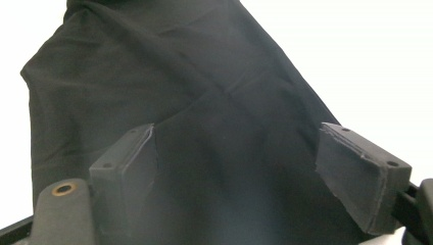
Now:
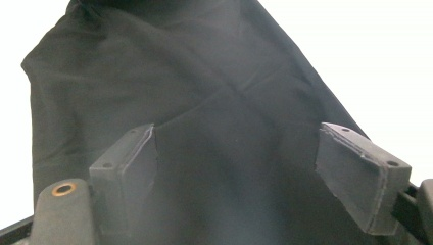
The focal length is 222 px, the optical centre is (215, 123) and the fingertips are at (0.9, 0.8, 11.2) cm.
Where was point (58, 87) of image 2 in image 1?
[56, 92]
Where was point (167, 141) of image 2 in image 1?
[159, 141]
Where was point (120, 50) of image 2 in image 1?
[115, 57]
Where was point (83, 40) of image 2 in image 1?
[80, 48]
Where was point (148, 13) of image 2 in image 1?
[142, 21]
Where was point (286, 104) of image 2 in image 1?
[271, 104]
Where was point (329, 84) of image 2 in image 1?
[311, 84]
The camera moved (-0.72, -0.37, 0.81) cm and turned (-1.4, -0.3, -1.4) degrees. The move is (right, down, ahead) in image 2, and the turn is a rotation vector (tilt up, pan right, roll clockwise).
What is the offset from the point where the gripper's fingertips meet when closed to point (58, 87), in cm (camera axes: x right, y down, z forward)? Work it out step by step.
Same point in image 1: (56, 92)
Lens distortion: small
Without the rotation = (56, 92) rotated by (1.4, 0.3, 1.4) degrees = (58, 83)
Shift in y = 83 - 87 = -4 px, too small to triangulate
Depth by eye ≈ 18.2 cm
Right of the camera = (x - centre x) · depth / focal length = (58 - 215) · 18.2 / 222 = -12.9 cm
Down from the camera = (y - centre y) · depth / focal length = (87 - 123) · 18.2 / 222 = -3.0 cm
From the fingertips = (right, down, depth) - fingertips = (-12.9, -3.0, 18.2) - (0.9, 0.8, 11.2) = (-13.8, -3.8, 7.0) cm
If I closed now, would that point be between the fingertips? no
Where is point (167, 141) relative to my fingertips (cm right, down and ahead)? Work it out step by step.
Same point in image 1: (159, 141)
Lens distortion: small
Without the rotation = (159, 141) rotated by (1.4, 0.3, 1.4) degrees = (160, 134)
Shift in x = 160 - 167 = -7 px, too small to triangulate
Depth by eye ≈ 14.7 cm
Right of the camera = (x - centre x) · depth / focal length = (167 - 215) · 14.7 / 222 = -3.2 cm
Down from the camera = (y - centre y) · depth / focal length = (141 - 123) · 14.7 / 222 = 1.2 cm
From the fingertips = (right, down, depth) - fingertips = (-3.2, 1.2, 14.7) - (0.9, 0.8, 11.2) = (-4.1, 0.4, 3.5) cm
If I closed now, would that point be between the fingertips? no
